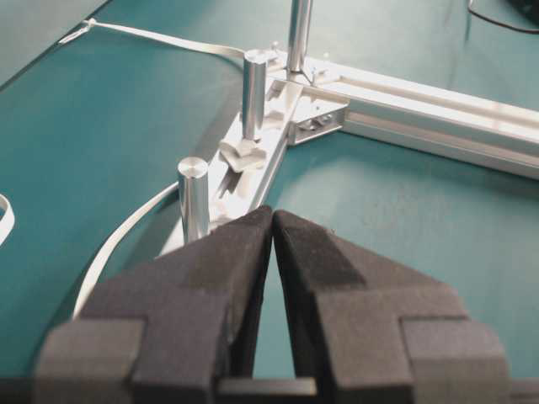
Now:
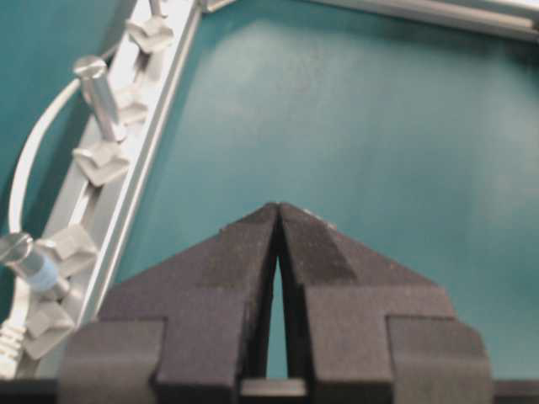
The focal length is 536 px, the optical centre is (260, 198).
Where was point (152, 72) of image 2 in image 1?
[239, 191]
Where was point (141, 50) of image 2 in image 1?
[231, 169]
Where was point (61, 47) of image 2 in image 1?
[144, 165]
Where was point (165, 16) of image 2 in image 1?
[258, 140]
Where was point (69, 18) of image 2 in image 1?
[156, 140]
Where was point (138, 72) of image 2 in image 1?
[225, 190]
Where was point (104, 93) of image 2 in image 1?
[201, 195]
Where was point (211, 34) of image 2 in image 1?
[295, 167]
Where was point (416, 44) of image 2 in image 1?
[506, 194]
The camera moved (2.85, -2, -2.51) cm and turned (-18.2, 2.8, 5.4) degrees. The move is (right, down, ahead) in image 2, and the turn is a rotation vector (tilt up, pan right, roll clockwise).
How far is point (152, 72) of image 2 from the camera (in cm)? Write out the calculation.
In image 1: (239, 191)
Lens distortion: small
Without the rotation = (239, 191) rotated by (18.2, -2.8, -5.4) degrees = (202, 17)
Disparity in y = 17 - 72 = -55 px
Pixels from centre = 17 - 198 = -181 px
Depth = (focal length * move down - pixels from centre * move ahead) / disparity = (536 * (-2) - (-181) * (-2.51)) / (-55) = (-1072 - 454.31) / (-55) = -1526.31 / (-55) = 27.8 cm
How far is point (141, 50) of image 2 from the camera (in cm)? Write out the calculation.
In image 1: (231, 169)
Lens distortion: small
Without the rotation = (231, 169) rotated by (18.2, -2.8, -5.4) degrees = (190, -7)
Disparity in y = -7 - 50 = -57 px
Pixels from centre = -7 - 198 = -205 px
Depth = (focal length * move down - pixels from centre * move ahead) / disparity = (536 * (-2) - (-205) * (-2.51)) / (-57) = (-1072 - 514.55) / (-57) = -1586.55 / (-57) = 27.8 cm
